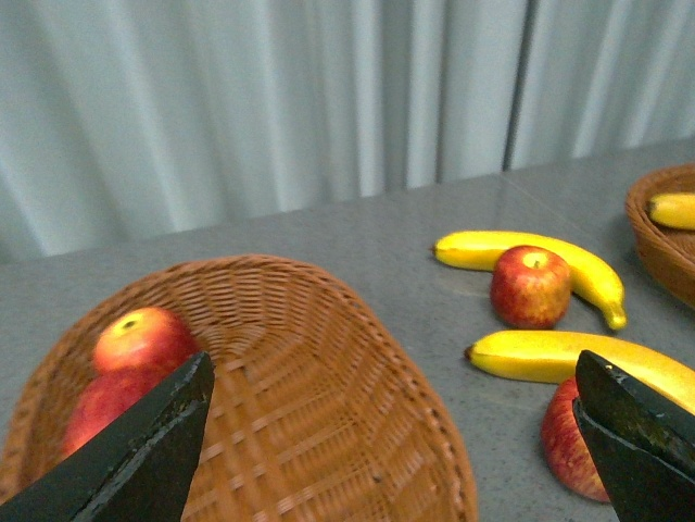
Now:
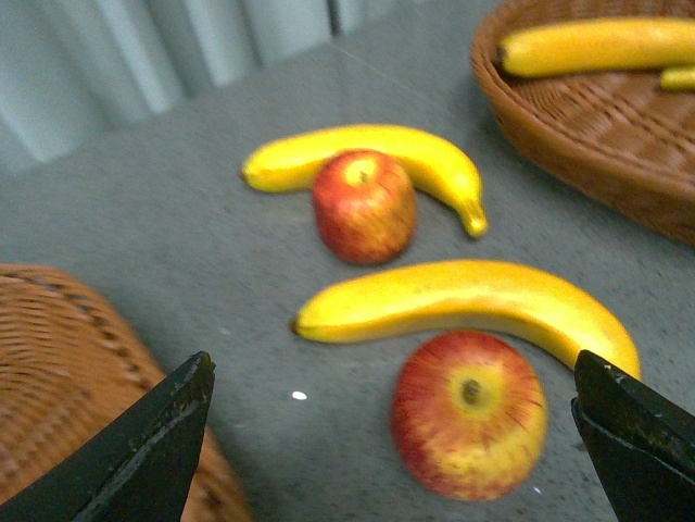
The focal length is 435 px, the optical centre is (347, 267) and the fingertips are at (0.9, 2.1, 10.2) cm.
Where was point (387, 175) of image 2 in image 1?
[556, 265]
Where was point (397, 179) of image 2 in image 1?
[564, 270]
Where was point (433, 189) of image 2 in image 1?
[581, 290]
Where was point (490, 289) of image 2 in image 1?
[627, 361]
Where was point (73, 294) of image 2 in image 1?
[335, 286]
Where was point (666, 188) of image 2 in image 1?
out of view
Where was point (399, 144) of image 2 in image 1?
[560, 251]
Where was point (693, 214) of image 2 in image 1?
out of view
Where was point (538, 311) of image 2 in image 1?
[665, 385]
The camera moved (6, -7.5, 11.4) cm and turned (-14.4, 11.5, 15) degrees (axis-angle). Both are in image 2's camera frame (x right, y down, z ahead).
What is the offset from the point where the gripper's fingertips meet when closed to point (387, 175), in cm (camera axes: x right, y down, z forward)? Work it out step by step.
In image 1: (556, 265)
Lens distortion: small
Without the rotation = (556, 265) rotated by (14.4, -11.5, -15) degrees = (443, 116)
Disparity in y = 116 - 175 = -59 px
Pixels from centre = 116 - 267 = -151 px
Depth = (focal length * move down - pixels from centre * move ahead) / disparity = (435 * (-7.5) - (-151) * 11.4) / (-59) = (-3262.5 - (-1721.4)) / (-59) = -1541.1 / (-59) = 26.1 cm
Right of the camera = (x - centre x) * depth / focal length = (387 - 347) * 26.1 / 435 = 2.4 cm
Down from the camera = (y - centre y) * depth / focal length = (175 - 267) * 26.1 / 435 = -5.5 cm
Offset = (right, down, depth) - fingertips = (2.4, -5.5, 26.1) - (0.9, 2.1, 10.2) = (1.5, -7.6, 15.9) cm
Is that point where the fingertips would close? no
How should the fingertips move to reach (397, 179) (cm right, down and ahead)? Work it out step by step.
In image 1: (564, 270)
Lens distortion: small
Without the rotation = (564, 270) rotated by (14.4, -11.5, -15) degrees = (451, 119)
Disparity in y = 119 - 179 = -60 px
Pixels from centre = 119 - 267 = -148 px
Depth = (focal length * move down - pixels from centre * move ahead) / disparity = (435 * (-7.5) - (-148) * 11.4) / (-60) = (-3262.5 - (-1687.2)) / (-60) = -1575.3 / (-60) = 26.3 cm
Right of the camera = (x - centre x) * depth / focal length = (397 - 347) * 26.3 / 435 = 3.0 cm
Down from the camera = (y - centre y) * depth / focal length = (179 - 267) * 26.3 / 435 = -5.3 cm
Offset = (right, down, depth) - fingertips = (3.0, -5.3, 26.3) - (0.9, 2.1, 10.2) = (2.1, -7.4, 16.1) cm
Is that point where the fingertips would close? no
